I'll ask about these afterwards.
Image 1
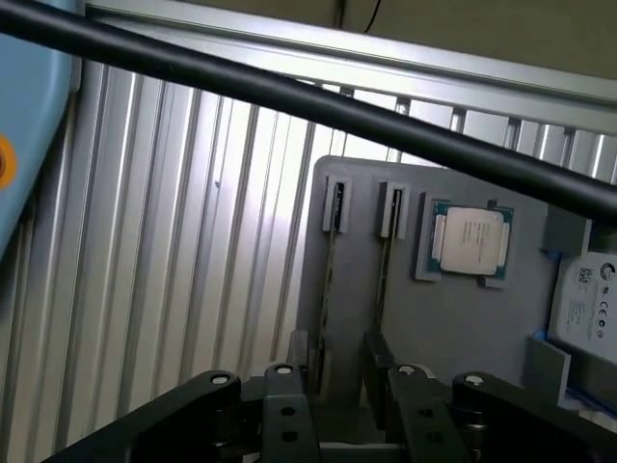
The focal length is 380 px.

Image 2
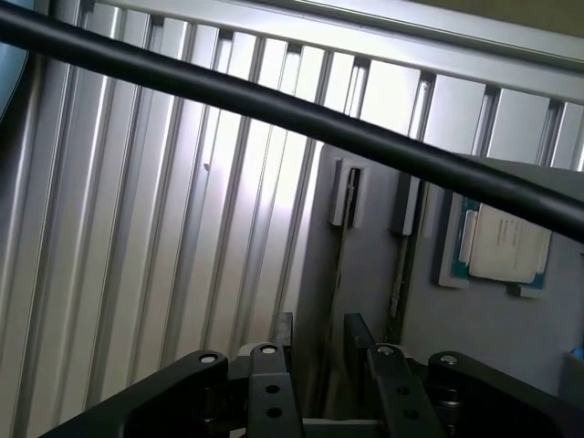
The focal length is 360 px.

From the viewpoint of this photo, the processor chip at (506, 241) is 19 centimeters away.
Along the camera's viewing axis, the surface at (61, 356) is 21 centimeters out.
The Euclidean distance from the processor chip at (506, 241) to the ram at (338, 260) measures 9 centimeters.
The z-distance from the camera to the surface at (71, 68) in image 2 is 21 centimeters.
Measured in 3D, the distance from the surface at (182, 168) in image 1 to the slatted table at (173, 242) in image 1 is 5 centimeters.
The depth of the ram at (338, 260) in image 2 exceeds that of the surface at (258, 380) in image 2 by 11 centimeters.
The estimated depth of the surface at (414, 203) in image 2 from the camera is 19 centimeters.
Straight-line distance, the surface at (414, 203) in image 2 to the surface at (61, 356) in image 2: 22 centimeters.
